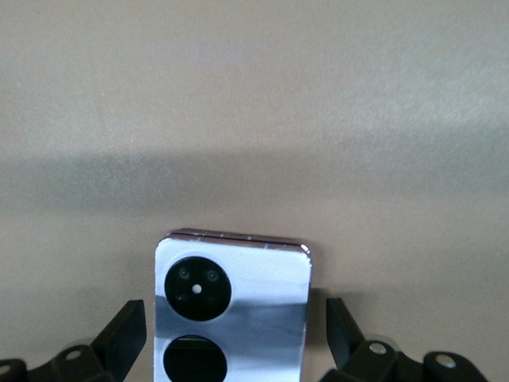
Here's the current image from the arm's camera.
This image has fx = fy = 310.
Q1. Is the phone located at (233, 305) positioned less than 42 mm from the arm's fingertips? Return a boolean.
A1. True

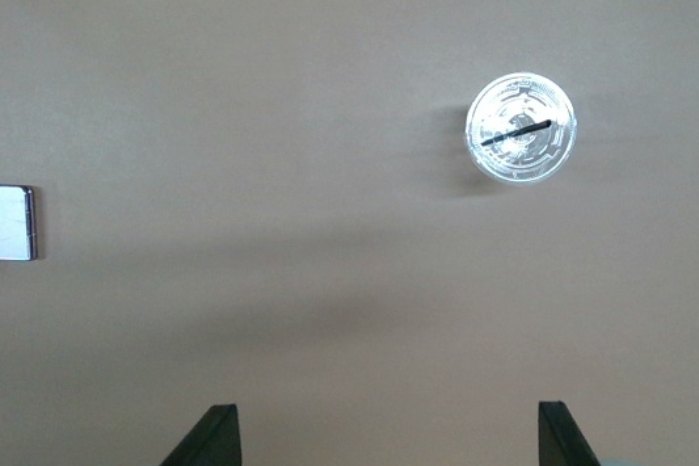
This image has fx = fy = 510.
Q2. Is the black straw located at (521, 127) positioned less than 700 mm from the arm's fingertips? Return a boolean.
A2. True

